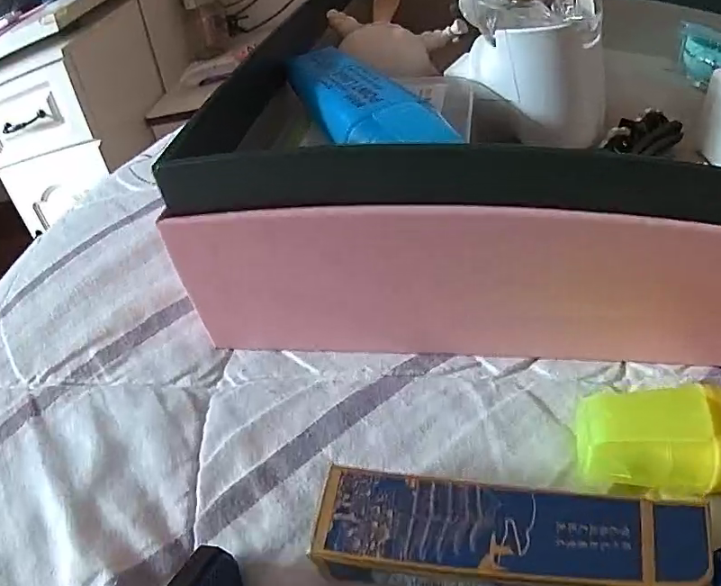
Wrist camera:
Is the spot at pixel x=526, y=201 farther from the camera than the spot at pixel x=649, y=585?
A: Yes B: No
Answer: A
Distance between the spot at pixel x=105, y=545 and the spot at pixel x=253, y=250 please
A: 16.6 centimeters B: 36.4 centimeters C: 7.5 centimeters D: 80.0 centimeters
Answer: C
Kindly provide the distance between the spot at pixel x=526, y=201 and the spot at pixel x=32, y=122.
A: 181.9 centimeters B: 101.9 centimeters
Answer: B
